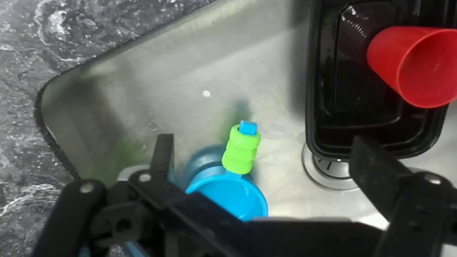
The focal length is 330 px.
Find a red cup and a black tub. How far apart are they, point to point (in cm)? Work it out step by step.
Red cup: at (422, 65), depth ≈ 35.5 cm
Black tub: at (360, 93), depth ≈ 41.0 cm
Offset across the image ≈ 5.0 cm
Depth offset = 41.0 − 35.5 = 5.5 cm
Straight-line distance = √(offset across the image² + depth offset²) = √(5.0² + 5.5²) = 7.4 cm
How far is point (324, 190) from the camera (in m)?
0.47
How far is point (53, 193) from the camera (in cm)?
32.1
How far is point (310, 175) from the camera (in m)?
0.46
